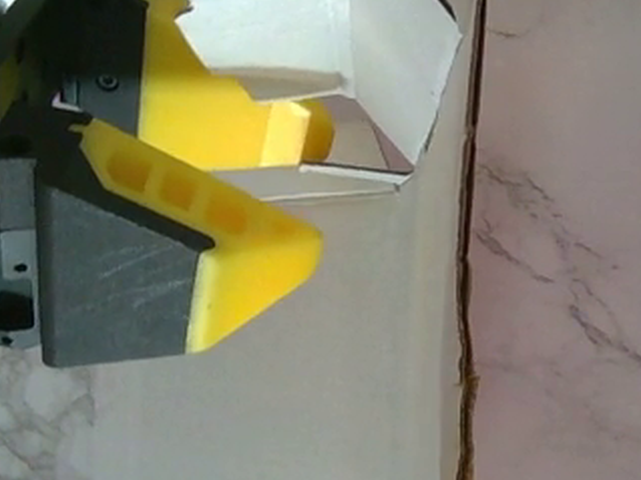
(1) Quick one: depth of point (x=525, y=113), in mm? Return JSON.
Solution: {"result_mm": 268}
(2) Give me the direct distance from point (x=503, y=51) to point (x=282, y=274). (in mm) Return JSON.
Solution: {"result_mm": 133}
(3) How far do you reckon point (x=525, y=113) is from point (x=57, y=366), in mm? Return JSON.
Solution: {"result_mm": 167}
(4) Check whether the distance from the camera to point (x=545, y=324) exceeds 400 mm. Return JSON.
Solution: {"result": false}
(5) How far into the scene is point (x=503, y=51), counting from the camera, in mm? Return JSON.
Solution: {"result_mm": 277}
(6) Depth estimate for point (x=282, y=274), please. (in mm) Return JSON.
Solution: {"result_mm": 197}
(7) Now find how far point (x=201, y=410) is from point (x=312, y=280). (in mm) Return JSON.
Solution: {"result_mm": 74}
